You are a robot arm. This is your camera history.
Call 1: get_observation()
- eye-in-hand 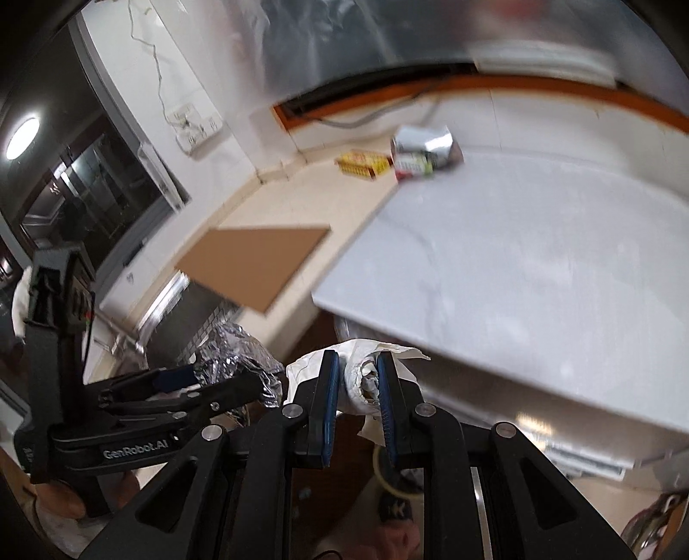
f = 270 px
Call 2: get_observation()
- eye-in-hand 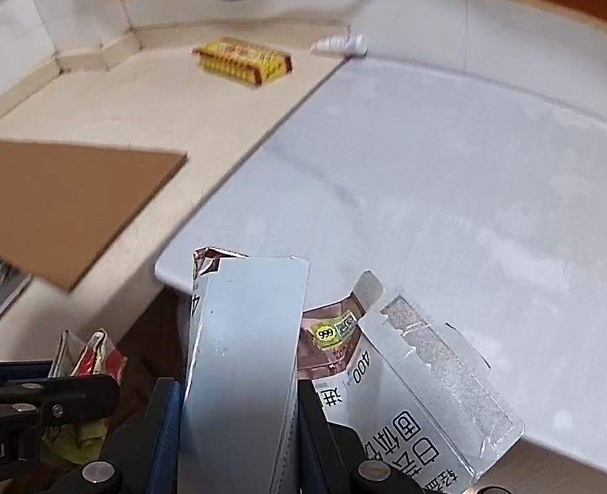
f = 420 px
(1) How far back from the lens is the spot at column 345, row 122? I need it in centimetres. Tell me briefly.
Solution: 37.1 centimetres, roughly.
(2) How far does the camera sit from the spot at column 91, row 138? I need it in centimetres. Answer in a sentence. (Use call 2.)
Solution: The camera is 41.3 centimetres from the spot at column 91, row 138.
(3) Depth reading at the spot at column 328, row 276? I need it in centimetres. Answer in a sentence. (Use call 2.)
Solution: Its depth is about 25.6 centimetres.
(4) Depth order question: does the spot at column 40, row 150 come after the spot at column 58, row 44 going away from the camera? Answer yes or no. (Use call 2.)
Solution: no
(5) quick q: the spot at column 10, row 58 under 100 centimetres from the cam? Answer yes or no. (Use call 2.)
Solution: yes
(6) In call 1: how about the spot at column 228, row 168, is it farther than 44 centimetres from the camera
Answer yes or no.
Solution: yes
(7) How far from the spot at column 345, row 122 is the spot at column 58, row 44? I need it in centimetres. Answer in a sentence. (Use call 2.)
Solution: The distance is about 68.2 centimetres.
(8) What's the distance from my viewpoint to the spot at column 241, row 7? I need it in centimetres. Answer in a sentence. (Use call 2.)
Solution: The spot at column 241, row 7 sits about 55.1 centimetres away.
